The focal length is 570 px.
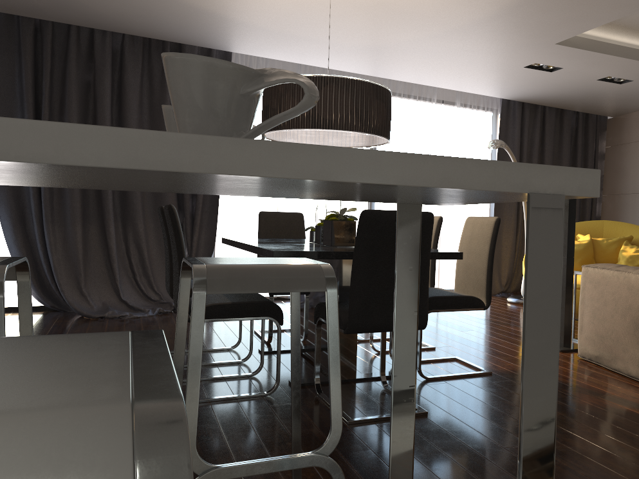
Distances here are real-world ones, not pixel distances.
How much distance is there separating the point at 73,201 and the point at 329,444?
4482 millimetres

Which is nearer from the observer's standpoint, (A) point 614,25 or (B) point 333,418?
(B) point 333,418

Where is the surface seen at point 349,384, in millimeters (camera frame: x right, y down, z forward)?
(166, 807, 3172)

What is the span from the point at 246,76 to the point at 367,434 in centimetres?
200

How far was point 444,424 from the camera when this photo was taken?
8.31 ft

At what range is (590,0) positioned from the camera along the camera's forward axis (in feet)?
12.3

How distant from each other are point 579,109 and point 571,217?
3.95 m

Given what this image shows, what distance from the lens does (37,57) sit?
207 inches

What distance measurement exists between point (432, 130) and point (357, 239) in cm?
494

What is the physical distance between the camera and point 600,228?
6.00m

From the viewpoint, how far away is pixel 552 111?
7356 mm

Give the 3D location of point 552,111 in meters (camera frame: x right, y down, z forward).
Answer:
(3.15, -1.74, 7.36)

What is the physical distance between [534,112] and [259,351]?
531cm

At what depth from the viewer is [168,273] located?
3.50 m

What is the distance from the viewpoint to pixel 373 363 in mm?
3630

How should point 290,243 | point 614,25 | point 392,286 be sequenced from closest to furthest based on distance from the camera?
point 392,286 → point 290,243 → point 614,25

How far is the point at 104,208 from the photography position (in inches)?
210

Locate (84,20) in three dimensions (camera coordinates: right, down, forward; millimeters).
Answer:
(-1930, -1818, 4921)

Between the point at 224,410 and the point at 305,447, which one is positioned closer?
the point at 305,447

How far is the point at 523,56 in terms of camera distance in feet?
16.8

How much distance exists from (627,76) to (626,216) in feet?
8.04

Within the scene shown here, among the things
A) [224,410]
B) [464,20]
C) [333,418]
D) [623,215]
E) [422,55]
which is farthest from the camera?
[623,215]

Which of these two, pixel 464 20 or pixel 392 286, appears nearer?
pixel 392 286
